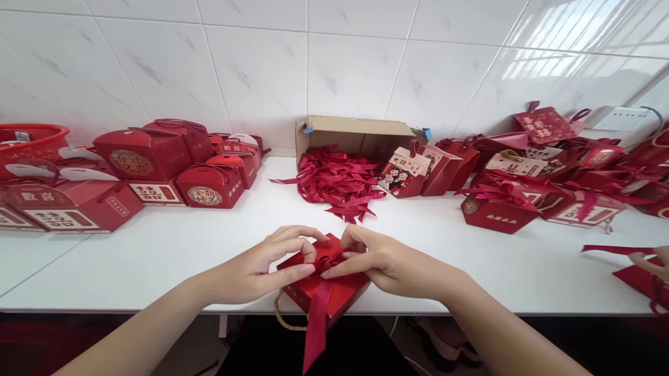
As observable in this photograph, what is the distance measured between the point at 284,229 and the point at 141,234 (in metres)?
0.353

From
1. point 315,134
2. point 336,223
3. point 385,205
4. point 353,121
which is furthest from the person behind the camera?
point 315,134

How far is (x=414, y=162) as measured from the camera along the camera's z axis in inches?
19.73

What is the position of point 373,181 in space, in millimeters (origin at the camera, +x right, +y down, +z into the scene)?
(106, -23, 542)

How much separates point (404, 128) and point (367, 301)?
548 mm

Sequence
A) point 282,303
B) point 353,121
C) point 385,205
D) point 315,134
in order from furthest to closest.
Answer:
1. point 315,134
2. point 353,121
3. point 385,205
4. point 282,303

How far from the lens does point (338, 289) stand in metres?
0.213

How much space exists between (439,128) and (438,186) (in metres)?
0.311

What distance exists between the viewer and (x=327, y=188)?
1.681ft

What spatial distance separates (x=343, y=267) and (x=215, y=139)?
0.614m

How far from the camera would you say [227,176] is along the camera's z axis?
399 millimetres

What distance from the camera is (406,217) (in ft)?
1.529

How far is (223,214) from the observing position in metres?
0.422

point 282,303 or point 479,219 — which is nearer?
point 282,303

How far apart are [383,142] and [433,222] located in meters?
0.407

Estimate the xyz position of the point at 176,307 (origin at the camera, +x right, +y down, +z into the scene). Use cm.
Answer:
(-14.3, 14.3, 17.6)

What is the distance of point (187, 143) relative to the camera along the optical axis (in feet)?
1.324

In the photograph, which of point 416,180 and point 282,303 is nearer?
point 282,303

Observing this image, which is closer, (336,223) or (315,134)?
(336,223)

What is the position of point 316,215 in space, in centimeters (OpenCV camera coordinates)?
(-4.1, 8.2, 44.2)

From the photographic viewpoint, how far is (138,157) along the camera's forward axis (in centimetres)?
33.0

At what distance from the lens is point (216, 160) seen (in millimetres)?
445

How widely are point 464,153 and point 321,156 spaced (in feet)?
1.328
